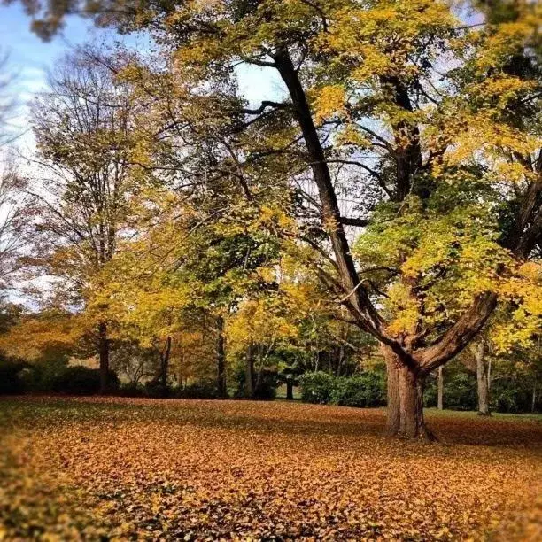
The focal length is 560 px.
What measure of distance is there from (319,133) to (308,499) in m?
9.11

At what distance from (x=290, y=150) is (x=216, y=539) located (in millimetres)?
9600

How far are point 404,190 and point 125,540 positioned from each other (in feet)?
32.1

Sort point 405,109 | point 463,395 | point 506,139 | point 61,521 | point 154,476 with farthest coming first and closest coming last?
point 463,395 > point 405,109 > point 506,139 > point 154,476 > point 61,521

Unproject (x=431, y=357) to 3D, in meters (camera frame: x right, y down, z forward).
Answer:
(3.46, 1.86, 12.06)

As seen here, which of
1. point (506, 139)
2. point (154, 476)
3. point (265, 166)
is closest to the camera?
point (154, 476)

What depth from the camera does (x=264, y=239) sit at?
1077 cm

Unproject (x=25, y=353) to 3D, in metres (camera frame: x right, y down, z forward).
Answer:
(-9.01, 3.03, 20.56)

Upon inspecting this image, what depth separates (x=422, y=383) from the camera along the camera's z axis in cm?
1270

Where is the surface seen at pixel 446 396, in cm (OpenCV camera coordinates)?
(984, 701, 3141)

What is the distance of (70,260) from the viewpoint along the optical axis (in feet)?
64.6

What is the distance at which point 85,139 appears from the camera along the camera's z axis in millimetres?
11039

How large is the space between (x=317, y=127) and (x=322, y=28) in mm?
2631

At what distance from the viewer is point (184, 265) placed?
11.6m

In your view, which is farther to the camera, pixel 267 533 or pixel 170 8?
pixel 170 8

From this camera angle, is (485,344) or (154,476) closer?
(154,476)

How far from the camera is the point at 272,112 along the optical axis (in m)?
12.9

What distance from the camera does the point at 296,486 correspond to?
273 inches

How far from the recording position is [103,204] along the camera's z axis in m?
12.5

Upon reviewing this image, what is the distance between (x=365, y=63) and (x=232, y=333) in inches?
340

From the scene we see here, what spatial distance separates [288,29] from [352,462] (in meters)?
7.38

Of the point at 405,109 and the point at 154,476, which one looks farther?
the point at 405,109

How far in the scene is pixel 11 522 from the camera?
7.94ft
